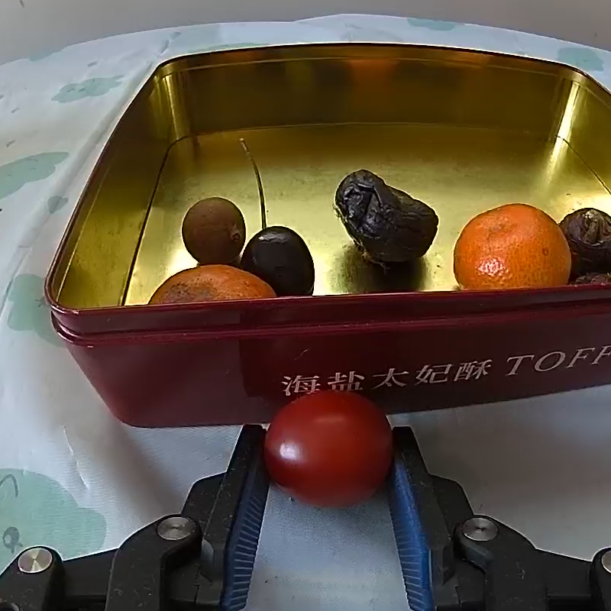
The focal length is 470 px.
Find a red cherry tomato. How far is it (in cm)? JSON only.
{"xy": [328, 447], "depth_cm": 10.2}
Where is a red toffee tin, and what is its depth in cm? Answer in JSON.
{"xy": [476, 370], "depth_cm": 12.3}
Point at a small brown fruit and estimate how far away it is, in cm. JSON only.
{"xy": [214, 231], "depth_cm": 16.0}
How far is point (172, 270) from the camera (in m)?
0.175
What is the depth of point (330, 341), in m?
0.107
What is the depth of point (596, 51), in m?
0.397
